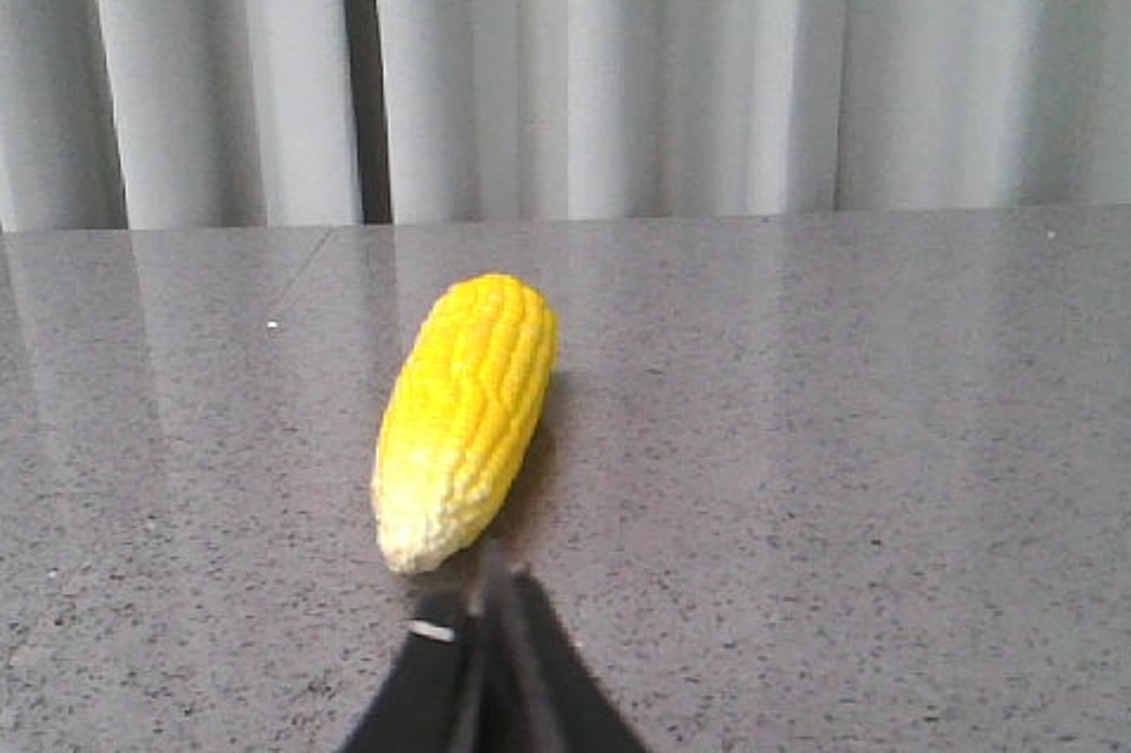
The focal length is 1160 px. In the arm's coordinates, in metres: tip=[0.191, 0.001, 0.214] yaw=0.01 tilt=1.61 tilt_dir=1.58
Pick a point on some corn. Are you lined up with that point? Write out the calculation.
Corn: at (467, 415)
Where the gripper would land, going straight down: below the picture
Error right in the picture: about -0.009 m
Error up in the picture: about 0.225 m
Picture right, in the arm's axes = (cos(yaw), sin(yaw)) = (cos(0.01), sin(0.01)) = (1.000, 0.010)
Picture up, in the arm's axes = (-sin(yaw), cos(yaw)) = (-0.010, 1.000)
Move = error right * picture right + error up * picture up = -0.009 * (1.000, 0.010) + 0.225 * (-0.010, 1.000) = (-0.011, 0.225) m
Goal = tip + move = (0.191, 0.001) + (-0.011, 0.225) = (0.180, 0.226) m
Distance to move = sqrt((-0.011)^2 + 0.225^2) = 0.225 m
Lined up (within 0.02 m)? 0.225 >= 0.02, so no
